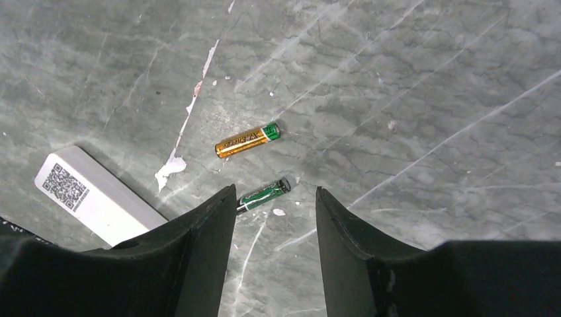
(1) Along the viewing direction, how far away is the point at [46, 61] (centimetres)? Leave out the unit.
Solution: 19.0
(2) In terms of distance from the camera, does the point at [275, 88] exceed the point at [210, 298]? Return a boolean.
Solution: True
(3) how far away is the point at [210, 298] from the point at [65, 59]
(Unit: centimetres) Leave out the unit.
Solution: 18.6
